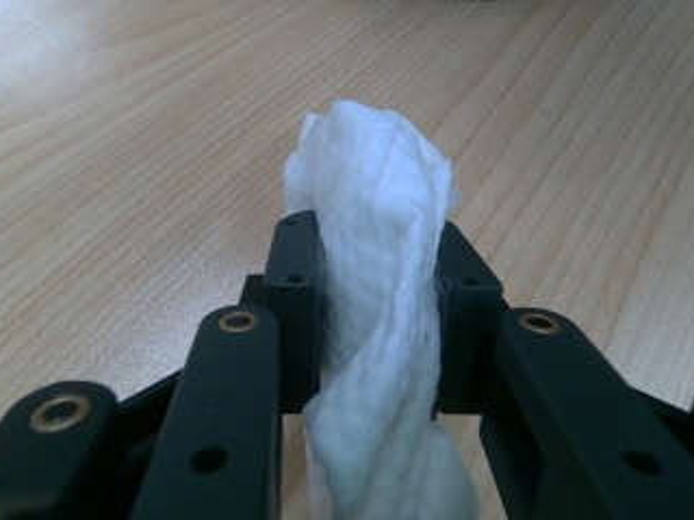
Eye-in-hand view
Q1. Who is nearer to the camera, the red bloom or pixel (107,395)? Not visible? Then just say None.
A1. None

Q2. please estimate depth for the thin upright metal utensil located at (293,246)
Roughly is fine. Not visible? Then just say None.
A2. None

